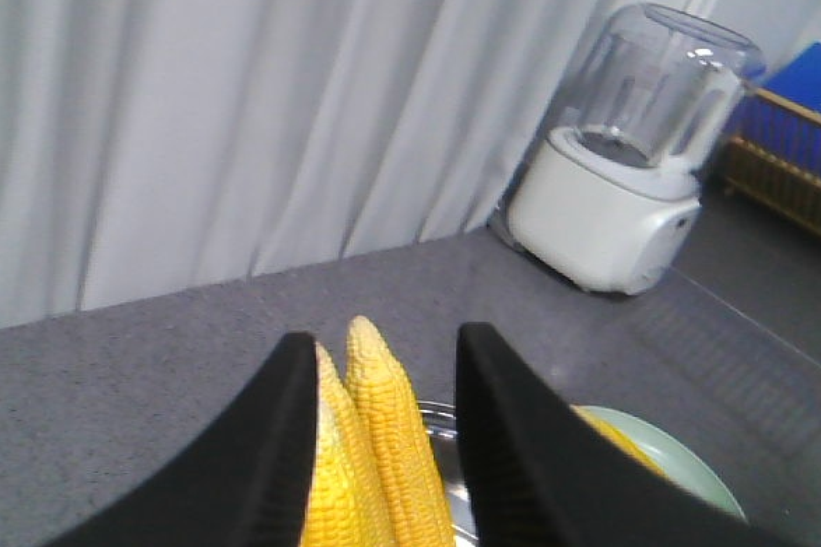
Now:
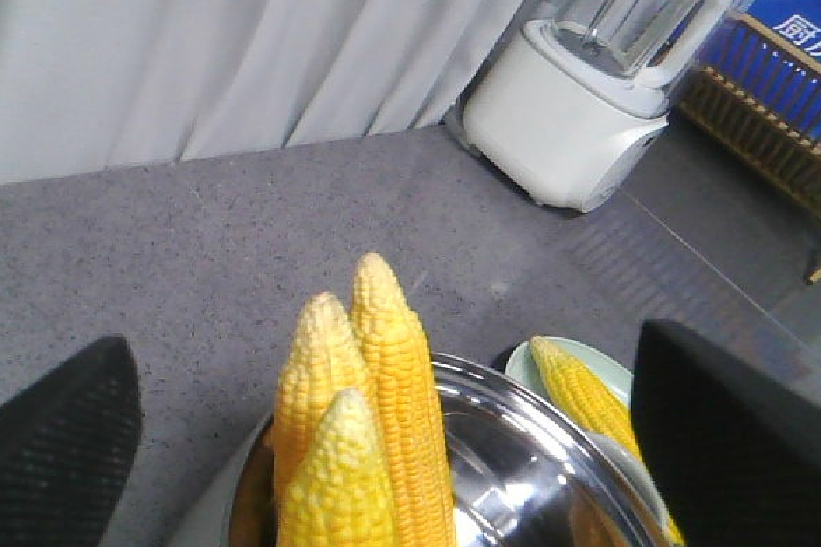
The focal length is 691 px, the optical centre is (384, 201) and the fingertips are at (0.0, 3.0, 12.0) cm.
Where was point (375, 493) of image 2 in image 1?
[338, 475]
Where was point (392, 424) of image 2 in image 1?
[383, 451]
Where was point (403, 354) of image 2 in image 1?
[387, 393]
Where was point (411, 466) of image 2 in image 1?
[403, 487]
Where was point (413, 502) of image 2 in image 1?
[408, 519]
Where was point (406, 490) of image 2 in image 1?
[401, 508]
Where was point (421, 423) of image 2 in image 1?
[409, 451]
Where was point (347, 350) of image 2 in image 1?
[330, 383]
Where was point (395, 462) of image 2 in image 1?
[389, 483]
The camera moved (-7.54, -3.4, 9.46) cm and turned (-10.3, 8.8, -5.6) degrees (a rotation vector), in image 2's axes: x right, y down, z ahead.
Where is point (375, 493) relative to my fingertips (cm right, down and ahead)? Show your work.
Same point in image 1: (338, 475)
Lens distortion: small
Without the rotation = (338, 475) rotated by (10.3, -8.8, 5.6) degrees = (214, 334)
Disparity in x = 214 − 375 = -161 px
Pixels from centre = 214 − 384 = -170 px
Depth = (focal length × move right − pixels from centre × move ahead) ÷ disparity = (691 × (-7.54) − (-170) × 9.46) ÷ (-161) = (-5210.14 − (-1608.2)) ÷ (-161) = -3601.94 ÷ (-161) = 22.4 cm
Right of the camera = (x − centre x) × depth ÷ focal length = (375 − 384) × 22.4 ÷ 691 = -0.3 cm
Down from the camera = (y − centre y) × depth ÷ focal length = (493 − 201) × 22.4 ÷ 691 = 9.5 cm
From the fingertips = (right, down, depth) − fingertips = (-0.3, 9.5, 22.4) − (0.0, 3.0, 12.0) = (-0.3, 6.5, 10.4) cm
Would the fingertips close on that exact spot? no
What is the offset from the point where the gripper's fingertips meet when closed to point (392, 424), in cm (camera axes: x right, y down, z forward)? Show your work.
Same point in image 1: (383, 451)
Lens distortion: small
Without the rotation = (383, 451) rotated by (10.3, -8.8, 5.6) degrees = (261, 314)
Disparity in x = 261 − 392 = -131 px
Pixels from centre = 261 − 384 = -123 px
Depth = (focal length × move right − pixels from centre × move ahead) ÷ disparity = (691 × (-7.54) − (-123) × 9.46) ÷ (-131) = (-5210.14 − (-1163.58)) ÷ (-131) = -4046.56 ÷ (-131) = 30.9 cm
Right of the camera = (x − centre x) × depth ÷ focal length = (392 − 384) × 30.9 ÷ 691 = 0.4 cm
Down from the camera = (y − centre y) × depth ÷ focal length = (424 − 201) × 30.9 ÷ 691 = 10.0 cm
From the fingertips = (right, down, depth) − fingertips = (0.4, 10.0, 30.9) − (0.0, 3.0, 12.0) = (0.4, 7.0, 18.9) cm
Would the fingertips close on that exact spot? no
